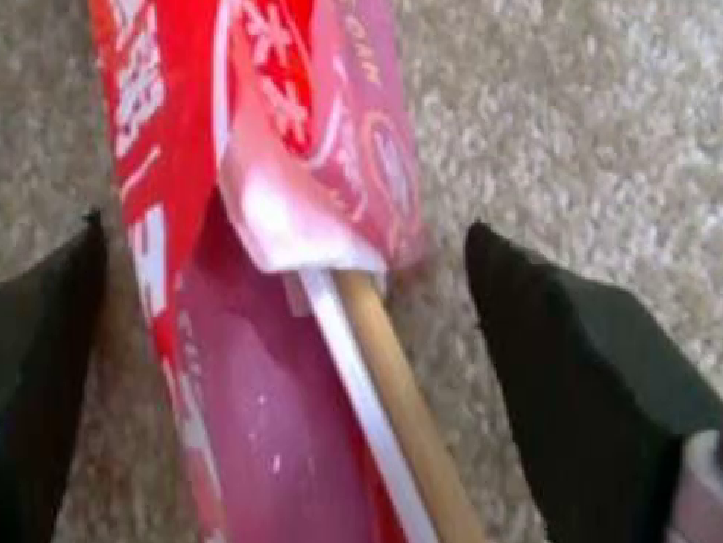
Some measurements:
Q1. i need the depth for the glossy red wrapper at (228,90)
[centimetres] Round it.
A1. 11 cm

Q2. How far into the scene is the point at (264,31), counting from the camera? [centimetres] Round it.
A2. 11 cm

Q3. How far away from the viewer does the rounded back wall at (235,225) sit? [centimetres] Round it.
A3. not in the image

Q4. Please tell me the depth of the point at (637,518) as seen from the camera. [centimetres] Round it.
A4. 9 cm

